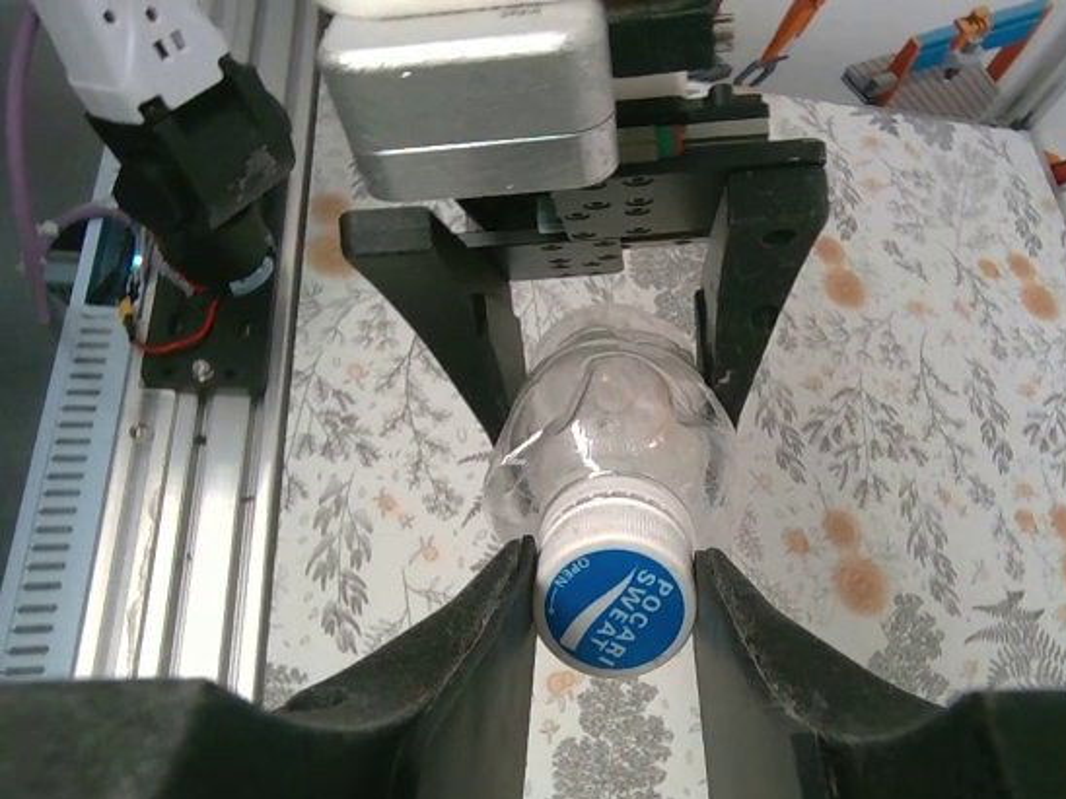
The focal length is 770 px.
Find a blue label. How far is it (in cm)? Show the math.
Location: (615, 607)
Edges: (545, 610), (683, 610)
Size in the image = 683 - 545 = 138 px
Actual size ≈ 2.4 cm
Distance from the camera = focal length * actual size / size in the image = 770 * 2.4 / 138 = 13.4 cm
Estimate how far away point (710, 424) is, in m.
0.194
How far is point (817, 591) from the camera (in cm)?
52.1
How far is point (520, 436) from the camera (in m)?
0.187
